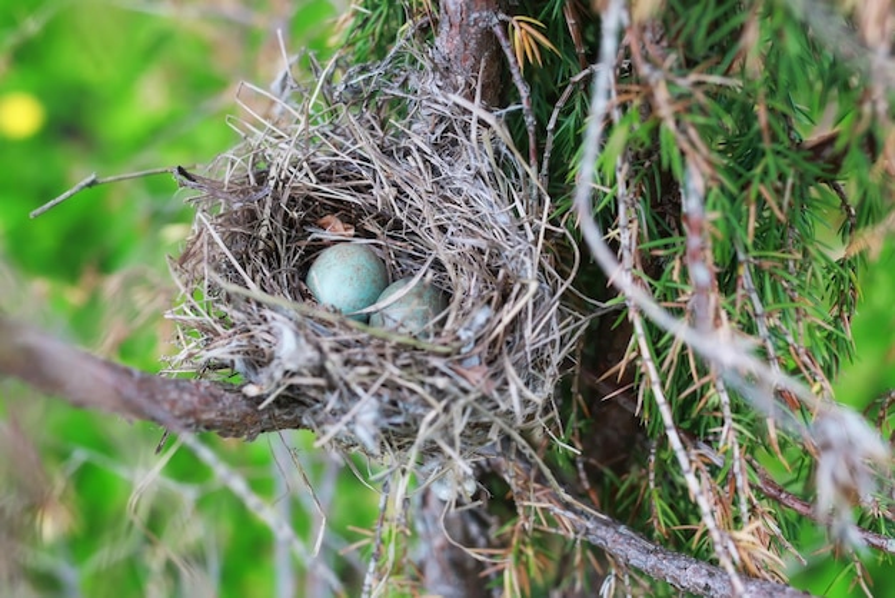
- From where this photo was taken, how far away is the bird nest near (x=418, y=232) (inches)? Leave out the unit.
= 14.6
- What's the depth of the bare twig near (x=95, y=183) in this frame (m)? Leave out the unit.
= 0.349
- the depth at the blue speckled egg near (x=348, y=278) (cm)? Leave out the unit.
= 36.9
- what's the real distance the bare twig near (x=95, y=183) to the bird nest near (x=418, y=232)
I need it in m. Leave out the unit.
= 0.095
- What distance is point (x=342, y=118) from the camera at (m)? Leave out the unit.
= 0.378
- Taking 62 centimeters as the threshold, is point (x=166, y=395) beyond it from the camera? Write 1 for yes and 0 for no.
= 0
